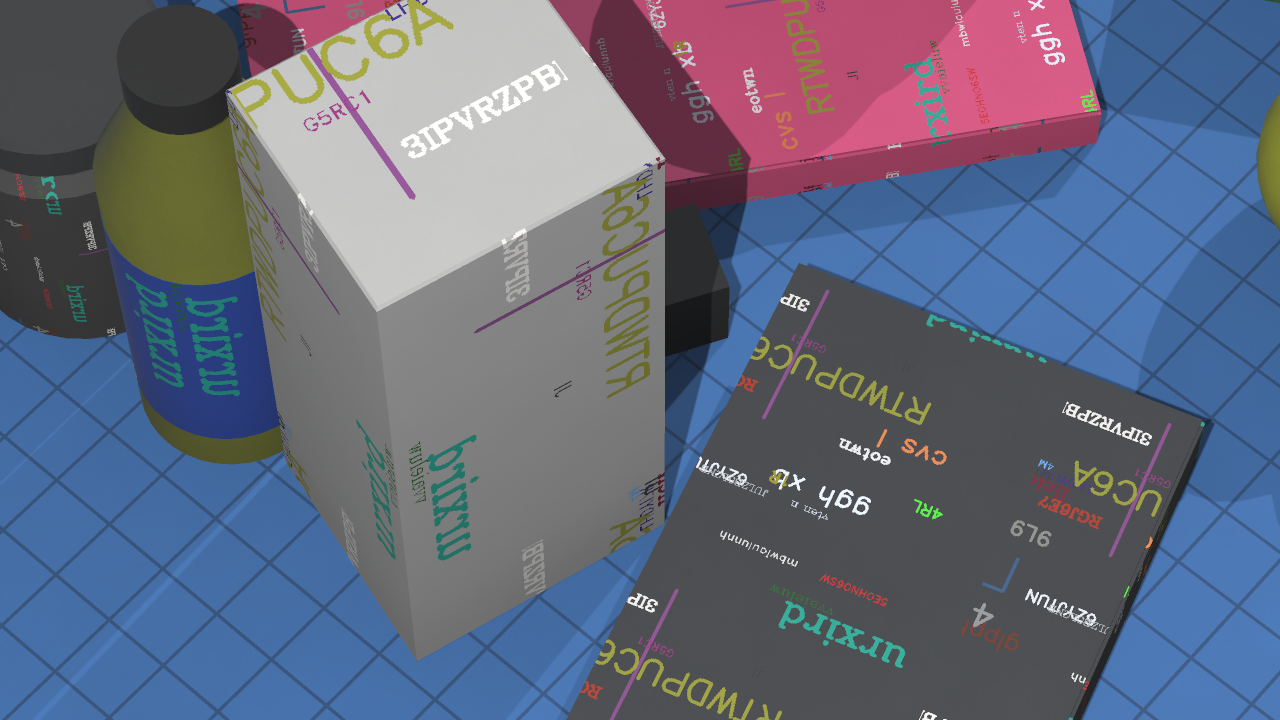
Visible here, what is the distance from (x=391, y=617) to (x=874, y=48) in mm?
222

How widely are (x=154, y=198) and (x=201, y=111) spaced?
0.04m

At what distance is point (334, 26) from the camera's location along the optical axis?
48.97 inches

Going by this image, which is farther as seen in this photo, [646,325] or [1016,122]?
[1016,122]

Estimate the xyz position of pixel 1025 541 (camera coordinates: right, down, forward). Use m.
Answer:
(0.103, 0.049, 1.155)

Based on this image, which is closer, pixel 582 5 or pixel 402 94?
pixel 402 94

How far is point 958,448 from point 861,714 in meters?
0.08

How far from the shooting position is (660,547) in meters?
1.16

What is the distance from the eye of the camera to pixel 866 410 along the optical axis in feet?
3.85

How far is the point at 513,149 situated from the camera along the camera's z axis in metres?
1.02

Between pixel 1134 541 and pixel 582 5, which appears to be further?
pixel 582 5

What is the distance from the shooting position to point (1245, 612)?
1.17 m

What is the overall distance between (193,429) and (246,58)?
0.440 ft

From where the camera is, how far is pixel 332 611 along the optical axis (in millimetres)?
1171

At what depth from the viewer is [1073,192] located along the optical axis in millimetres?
1235

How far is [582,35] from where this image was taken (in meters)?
1.24

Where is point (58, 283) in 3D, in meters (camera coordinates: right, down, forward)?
(-0.159, -0.021, 1.179)
